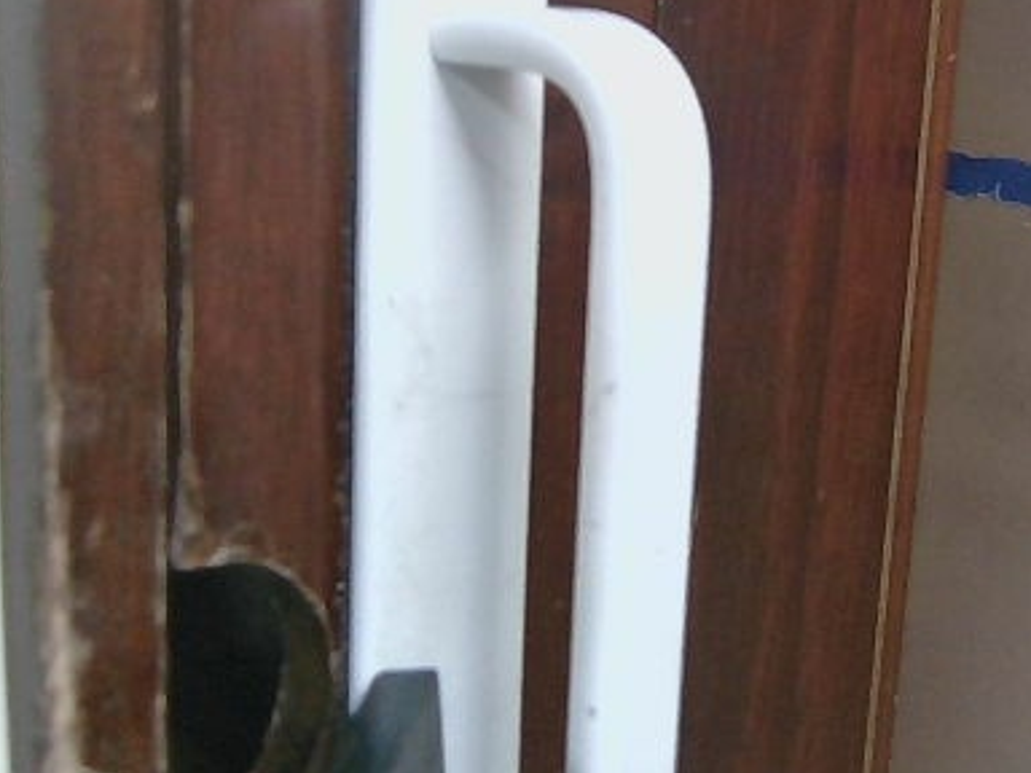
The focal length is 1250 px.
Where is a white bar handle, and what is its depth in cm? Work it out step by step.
Location: (465, 36)
Edge pixels: (358, 348), (699, 355)
Size in pixels = √((699 - 358)² + (355 - 348)²) = 341 px
True size ≈ 3.9 cm
Distance = focal length · true size / size in pixels = 1250 · 3.9 / 341 = 14.3 cm
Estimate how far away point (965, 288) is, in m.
0.284
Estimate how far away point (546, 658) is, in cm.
18.1
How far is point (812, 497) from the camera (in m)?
0.254
